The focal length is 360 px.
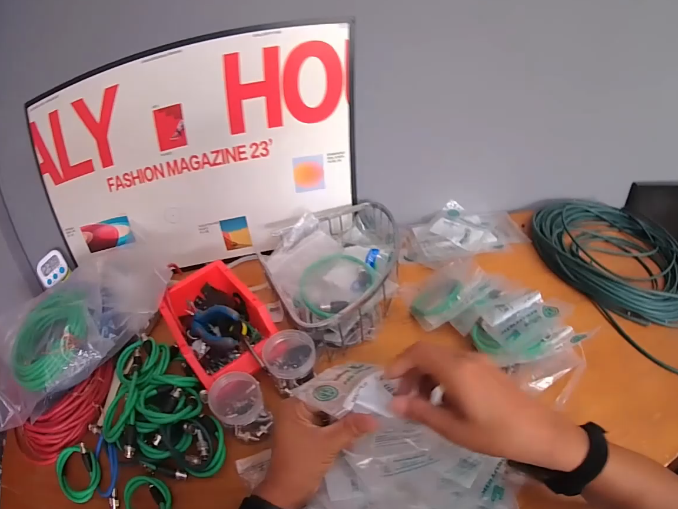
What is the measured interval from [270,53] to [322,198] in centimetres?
26.1

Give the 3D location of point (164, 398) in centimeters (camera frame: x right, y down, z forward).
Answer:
(-22.3, 16.8, 38.5)

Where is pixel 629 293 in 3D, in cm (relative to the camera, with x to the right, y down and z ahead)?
(49.5, 6.8, 47.7)

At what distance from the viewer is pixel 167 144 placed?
0.513 meters

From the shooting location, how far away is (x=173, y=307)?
0.483 metres

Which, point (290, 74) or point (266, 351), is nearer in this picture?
point (266, 351)

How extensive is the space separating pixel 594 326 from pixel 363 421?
15.61 inches

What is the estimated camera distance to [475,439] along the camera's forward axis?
9.22 inches

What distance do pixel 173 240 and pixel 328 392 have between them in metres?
0.432

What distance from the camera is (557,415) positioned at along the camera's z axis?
0.235 metres

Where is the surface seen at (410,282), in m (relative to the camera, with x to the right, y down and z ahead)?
(0.115, 0.045, 0.580)

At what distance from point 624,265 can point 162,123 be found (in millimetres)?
882

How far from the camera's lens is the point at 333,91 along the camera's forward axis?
0.522 metres

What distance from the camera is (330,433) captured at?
29.8 centimetres

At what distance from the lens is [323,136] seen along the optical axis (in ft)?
1.852

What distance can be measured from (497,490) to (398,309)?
30.1 cm

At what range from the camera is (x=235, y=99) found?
50.6 cm

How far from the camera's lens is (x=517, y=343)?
1.264 ft

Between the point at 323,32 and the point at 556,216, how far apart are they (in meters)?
0.592

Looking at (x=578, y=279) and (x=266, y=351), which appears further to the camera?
(x=578, y=279)
